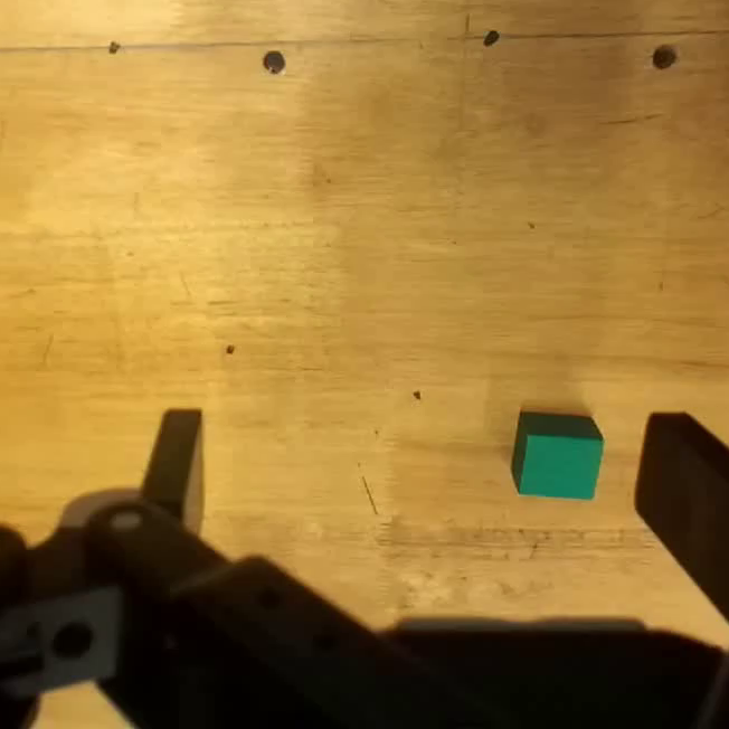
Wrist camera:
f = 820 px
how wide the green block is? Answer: 0.038 m
